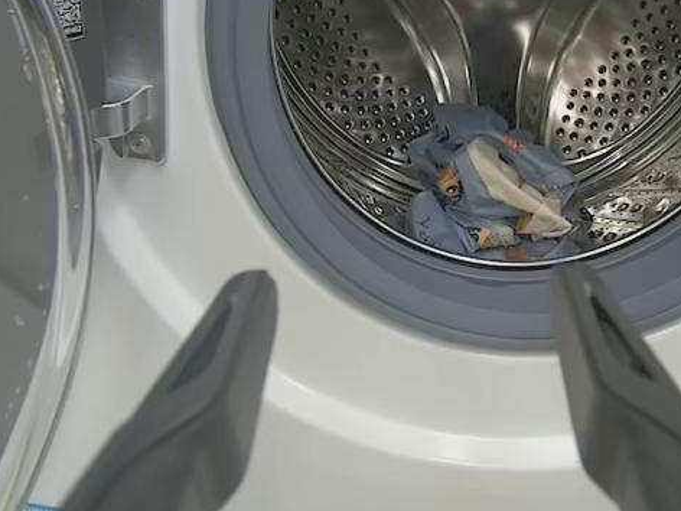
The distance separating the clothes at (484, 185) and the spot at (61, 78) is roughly 0.387 meters.
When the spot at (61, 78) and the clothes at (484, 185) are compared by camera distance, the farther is the clothes at (484, 185).
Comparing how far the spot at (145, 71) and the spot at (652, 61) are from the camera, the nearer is the spot at (145, 71).
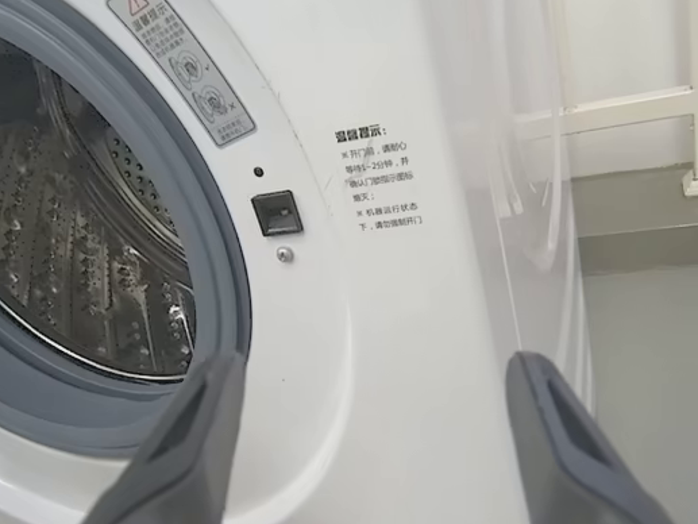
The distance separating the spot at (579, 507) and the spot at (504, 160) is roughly 0.281 meters.
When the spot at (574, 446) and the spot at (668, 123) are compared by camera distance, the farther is the spot at (668, 123).
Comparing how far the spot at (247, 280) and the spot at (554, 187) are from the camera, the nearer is the spot at (247, 280).
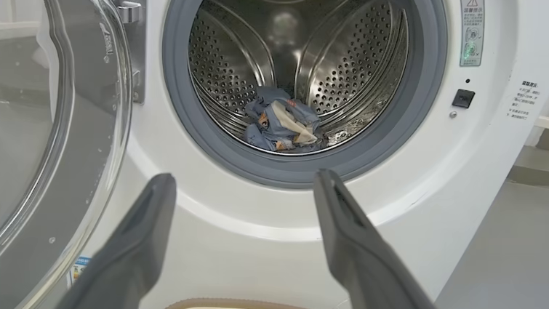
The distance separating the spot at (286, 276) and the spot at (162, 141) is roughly 0.272 meters.
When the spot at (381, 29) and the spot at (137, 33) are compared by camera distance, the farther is the spot at (381, 29).
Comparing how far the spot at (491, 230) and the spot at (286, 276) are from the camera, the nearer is the spot at (286, 276).
